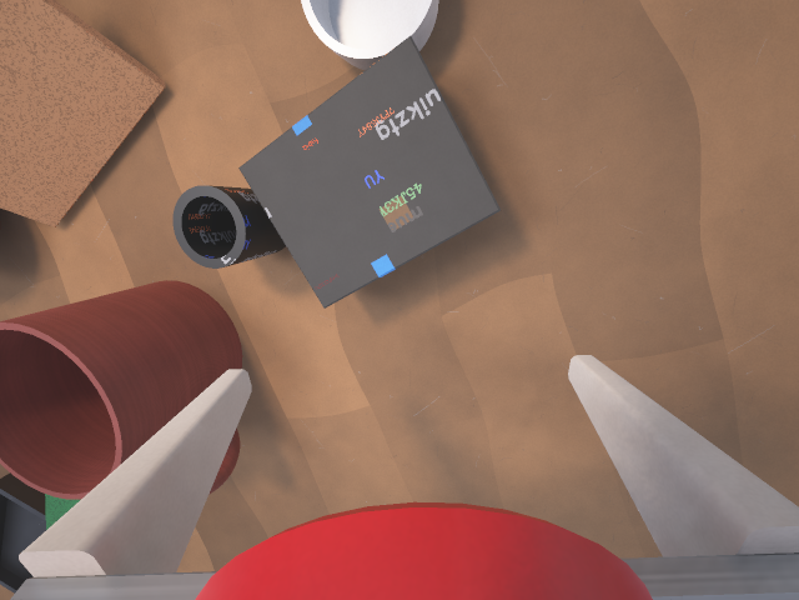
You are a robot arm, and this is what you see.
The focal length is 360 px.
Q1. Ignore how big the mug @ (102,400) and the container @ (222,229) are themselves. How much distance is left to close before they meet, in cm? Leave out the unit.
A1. 4.3

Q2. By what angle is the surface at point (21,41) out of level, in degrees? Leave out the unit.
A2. 51

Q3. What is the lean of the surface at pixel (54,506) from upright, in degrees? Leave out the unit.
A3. 90

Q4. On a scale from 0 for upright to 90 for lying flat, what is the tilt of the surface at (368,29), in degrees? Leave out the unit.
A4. 90

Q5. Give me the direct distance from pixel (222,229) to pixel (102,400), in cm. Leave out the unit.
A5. 13.2

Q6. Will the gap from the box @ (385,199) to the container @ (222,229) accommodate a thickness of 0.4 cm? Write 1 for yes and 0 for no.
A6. 1

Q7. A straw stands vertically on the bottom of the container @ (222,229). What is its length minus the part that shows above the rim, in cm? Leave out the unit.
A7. 4.2

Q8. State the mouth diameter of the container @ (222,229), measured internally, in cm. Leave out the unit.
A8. 2.7

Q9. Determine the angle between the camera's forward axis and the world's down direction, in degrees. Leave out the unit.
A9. 19

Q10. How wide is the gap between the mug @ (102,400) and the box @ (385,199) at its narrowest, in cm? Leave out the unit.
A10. 7.9

